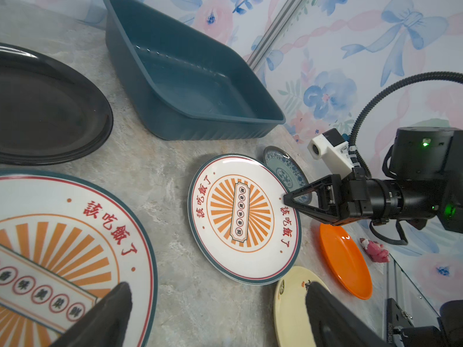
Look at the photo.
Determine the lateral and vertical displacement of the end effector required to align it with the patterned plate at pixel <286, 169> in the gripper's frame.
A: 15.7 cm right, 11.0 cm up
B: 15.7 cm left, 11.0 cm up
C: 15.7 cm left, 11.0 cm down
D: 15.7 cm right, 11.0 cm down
D
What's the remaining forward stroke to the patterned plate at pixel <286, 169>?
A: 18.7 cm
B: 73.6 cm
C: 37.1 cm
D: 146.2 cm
C
